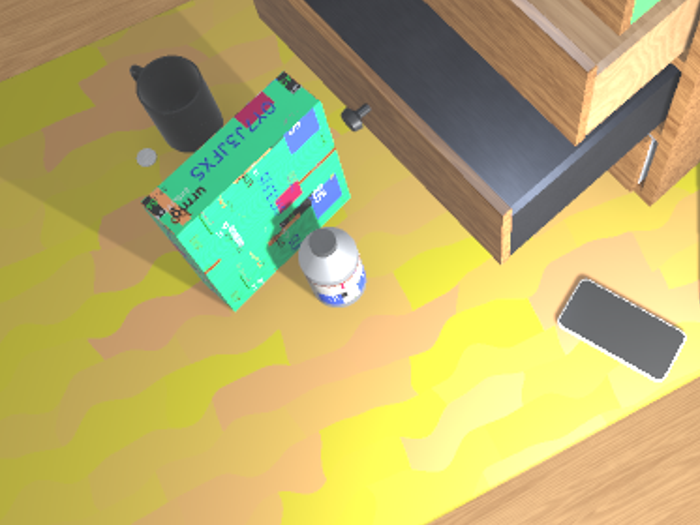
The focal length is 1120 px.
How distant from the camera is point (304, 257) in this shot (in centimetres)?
128.2

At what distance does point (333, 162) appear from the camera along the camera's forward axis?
1.30 metres

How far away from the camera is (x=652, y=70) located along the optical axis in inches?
40.34

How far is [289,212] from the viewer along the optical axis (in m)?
1.31

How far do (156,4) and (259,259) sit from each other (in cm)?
122.9

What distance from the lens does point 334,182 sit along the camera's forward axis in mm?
1349

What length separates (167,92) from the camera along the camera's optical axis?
145.6 centimetres

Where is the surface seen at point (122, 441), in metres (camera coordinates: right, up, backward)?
(-0.259, -0.206, -1.360)

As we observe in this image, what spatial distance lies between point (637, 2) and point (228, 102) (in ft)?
2.43

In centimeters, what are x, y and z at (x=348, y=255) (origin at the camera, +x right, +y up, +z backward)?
(-0.1, 0.8, -127.7)

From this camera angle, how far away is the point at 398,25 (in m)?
1.28

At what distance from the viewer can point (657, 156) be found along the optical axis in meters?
1.25
